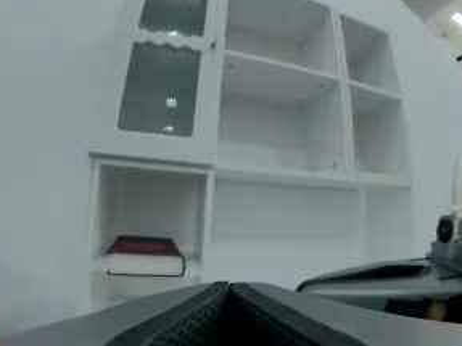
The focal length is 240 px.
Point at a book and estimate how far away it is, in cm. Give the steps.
Pixel: (129, 256)
Endpoints: (106, 254), (184, 258)
Size in the image = sqrt((184 - 106)**2 + (258 - 254)**2) = 78 px
Actual size ~ 15.9 cm
Distance = focal length * actual size / size in the image = 240 * 15.9 / 78 = 48.9 cm
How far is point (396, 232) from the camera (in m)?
0.776
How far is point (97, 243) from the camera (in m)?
0.536
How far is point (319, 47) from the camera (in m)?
0.832
